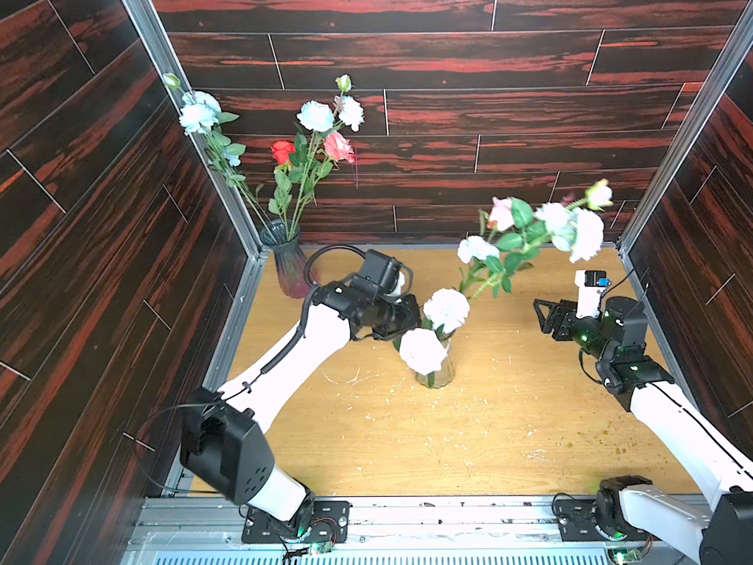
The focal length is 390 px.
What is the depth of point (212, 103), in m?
0.87
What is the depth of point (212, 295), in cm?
101.2
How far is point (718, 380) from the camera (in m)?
0.88
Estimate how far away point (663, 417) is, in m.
0.53
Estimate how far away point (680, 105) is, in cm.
91.0
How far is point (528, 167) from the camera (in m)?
1.03
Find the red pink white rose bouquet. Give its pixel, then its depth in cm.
(320, 142), 85.9 cm
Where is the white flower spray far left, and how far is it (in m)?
(200, 112), 0.807 m
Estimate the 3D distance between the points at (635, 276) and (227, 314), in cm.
124.4
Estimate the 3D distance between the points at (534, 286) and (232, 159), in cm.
86.5
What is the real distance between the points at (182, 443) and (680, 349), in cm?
110.4
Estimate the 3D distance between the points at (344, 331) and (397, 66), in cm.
60.5
